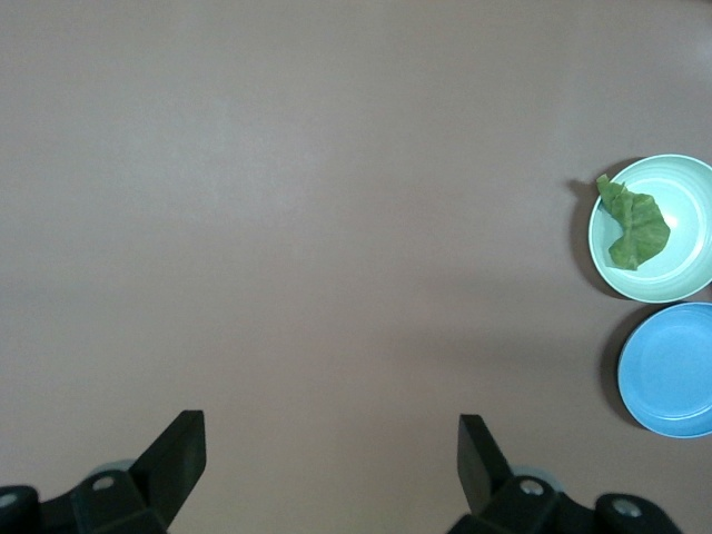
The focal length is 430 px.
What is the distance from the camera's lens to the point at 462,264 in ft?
1.985

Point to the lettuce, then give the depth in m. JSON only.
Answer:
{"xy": [633, 221], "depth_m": 0.576}

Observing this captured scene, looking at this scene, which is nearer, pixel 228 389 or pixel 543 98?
pixel 543 98

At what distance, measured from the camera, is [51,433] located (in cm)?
63.6

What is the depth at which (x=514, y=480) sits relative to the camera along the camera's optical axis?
0.110 meters

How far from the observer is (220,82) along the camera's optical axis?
1.889 ft

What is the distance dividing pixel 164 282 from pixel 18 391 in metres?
0.277

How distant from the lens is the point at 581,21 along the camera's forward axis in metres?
0.566

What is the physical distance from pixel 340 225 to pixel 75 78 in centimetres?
40.8

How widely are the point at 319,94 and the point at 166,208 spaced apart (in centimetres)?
26.3

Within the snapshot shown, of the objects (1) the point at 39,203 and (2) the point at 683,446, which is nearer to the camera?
(1) the point at 39,203

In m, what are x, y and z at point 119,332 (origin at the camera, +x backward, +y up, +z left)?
(-0.617, -0.087, 0.346)

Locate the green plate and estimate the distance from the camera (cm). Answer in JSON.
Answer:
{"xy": [686, 274], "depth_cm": 59.0}

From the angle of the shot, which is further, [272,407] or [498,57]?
[272,407]

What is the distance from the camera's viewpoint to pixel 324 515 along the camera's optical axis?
0.650 metres

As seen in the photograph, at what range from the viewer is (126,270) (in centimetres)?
60.6

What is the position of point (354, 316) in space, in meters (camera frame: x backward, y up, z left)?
(-0.614, -0.063, 0.007)

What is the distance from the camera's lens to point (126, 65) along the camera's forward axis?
57.3 centimetres

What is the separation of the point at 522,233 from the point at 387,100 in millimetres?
259

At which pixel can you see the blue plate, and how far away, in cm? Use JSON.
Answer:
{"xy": [668, 373], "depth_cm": 61.5}
